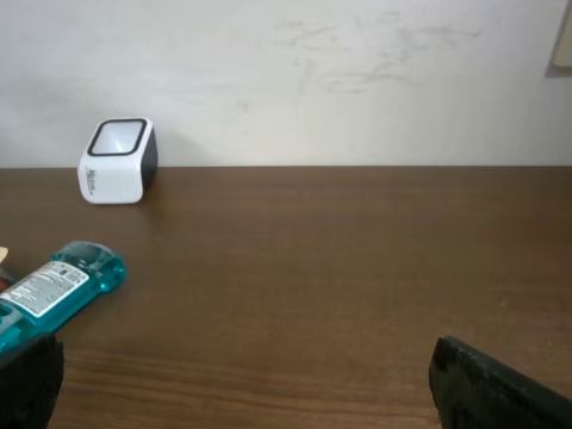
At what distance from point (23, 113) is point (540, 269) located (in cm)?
74.9

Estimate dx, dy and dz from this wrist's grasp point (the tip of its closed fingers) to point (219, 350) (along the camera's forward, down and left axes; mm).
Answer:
(213, 75, 43)

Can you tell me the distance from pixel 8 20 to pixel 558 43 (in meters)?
0.77

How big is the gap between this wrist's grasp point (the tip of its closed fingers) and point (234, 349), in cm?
22.9

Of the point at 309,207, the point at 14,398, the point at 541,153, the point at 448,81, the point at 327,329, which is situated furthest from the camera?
the point at 541,153

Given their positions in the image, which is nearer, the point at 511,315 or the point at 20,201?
the point at 511,315

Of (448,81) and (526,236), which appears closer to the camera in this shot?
(526,236)

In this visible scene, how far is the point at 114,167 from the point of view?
49.6 centimetres

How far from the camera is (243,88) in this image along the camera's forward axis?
575mm

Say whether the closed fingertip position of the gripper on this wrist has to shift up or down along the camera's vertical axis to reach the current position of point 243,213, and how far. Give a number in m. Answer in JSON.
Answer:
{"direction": "up", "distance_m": 0.035}

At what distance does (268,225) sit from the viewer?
0.47m

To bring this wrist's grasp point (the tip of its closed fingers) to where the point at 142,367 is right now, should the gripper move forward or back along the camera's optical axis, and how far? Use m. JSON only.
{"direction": "forward", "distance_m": 0.196}

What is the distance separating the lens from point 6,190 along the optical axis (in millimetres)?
570

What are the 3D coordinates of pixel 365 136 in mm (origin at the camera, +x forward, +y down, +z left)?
(606, -119, -119)

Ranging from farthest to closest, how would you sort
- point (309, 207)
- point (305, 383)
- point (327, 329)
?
1. point (309, 207)
2. point (327, 329)
3. point (305, 383)

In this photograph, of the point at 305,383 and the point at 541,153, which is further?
the point at 541,153

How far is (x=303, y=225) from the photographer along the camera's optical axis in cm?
47.2

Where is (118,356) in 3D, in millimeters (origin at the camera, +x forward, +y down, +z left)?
(298, 115, 135)

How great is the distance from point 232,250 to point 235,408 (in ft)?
0.62

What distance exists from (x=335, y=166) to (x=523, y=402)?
1.868ft

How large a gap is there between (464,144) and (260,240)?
0.36 m

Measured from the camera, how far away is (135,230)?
46.5cm

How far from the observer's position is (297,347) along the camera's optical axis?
31.1 cm

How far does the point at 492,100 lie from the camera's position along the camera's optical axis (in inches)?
22.62

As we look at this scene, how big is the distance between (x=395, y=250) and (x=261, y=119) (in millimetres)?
295

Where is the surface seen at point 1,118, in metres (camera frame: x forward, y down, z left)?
(0.608, -0.164, 0.485)

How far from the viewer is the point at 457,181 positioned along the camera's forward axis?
572mm
